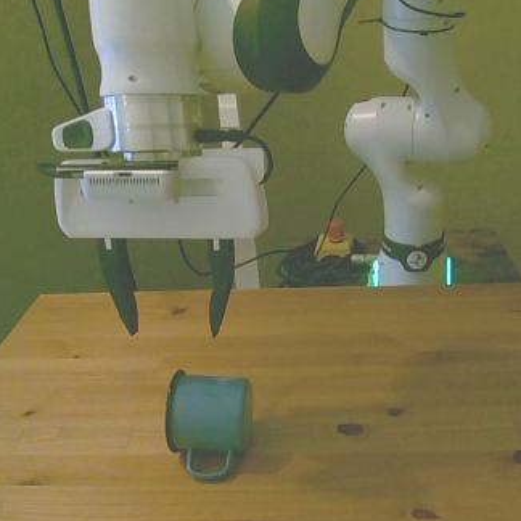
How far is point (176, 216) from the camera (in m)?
0.576
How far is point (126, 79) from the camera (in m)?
0.521
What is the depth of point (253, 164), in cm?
56.3
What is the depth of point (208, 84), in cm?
59.7
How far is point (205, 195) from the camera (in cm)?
56.6
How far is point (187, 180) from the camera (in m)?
0.567
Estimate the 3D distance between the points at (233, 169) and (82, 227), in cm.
16.1
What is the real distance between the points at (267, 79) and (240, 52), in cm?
3.2
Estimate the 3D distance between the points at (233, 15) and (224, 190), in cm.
14.6
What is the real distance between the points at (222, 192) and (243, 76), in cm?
10.5
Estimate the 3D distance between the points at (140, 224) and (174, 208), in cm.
3.8
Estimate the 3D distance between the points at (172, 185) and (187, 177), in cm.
1.6
